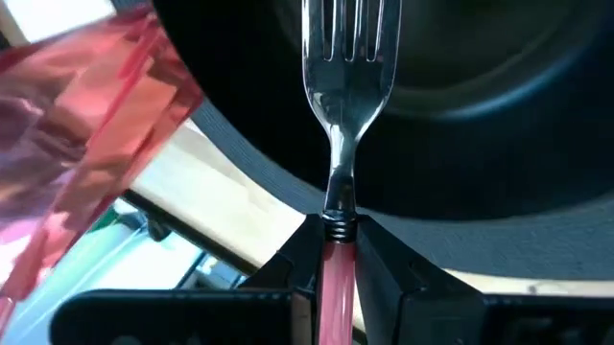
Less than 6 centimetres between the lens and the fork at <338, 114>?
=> no
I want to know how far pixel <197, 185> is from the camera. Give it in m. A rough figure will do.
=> 0.41
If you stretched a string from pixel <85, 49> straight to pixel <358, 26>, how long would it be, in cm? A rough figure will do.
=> 13
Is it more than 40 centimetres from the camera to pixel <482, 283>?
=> no
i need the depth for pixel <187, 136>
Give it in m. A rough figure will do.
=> 0.31
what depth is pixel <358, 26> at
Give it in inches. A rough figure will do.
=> 4
